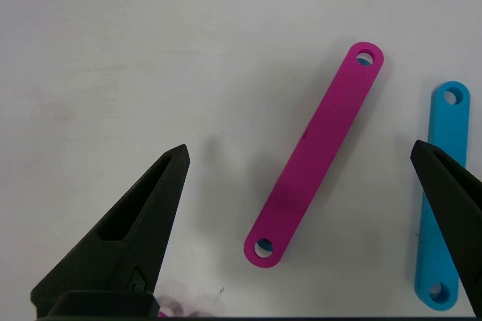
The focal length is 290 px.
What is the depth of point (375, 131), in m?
0.159
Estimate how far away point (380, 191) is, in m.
0.154
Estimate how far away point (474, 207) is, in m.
0.085
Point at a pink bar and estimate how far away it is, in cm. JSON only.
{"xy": [302, 175], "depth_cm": 14.4}
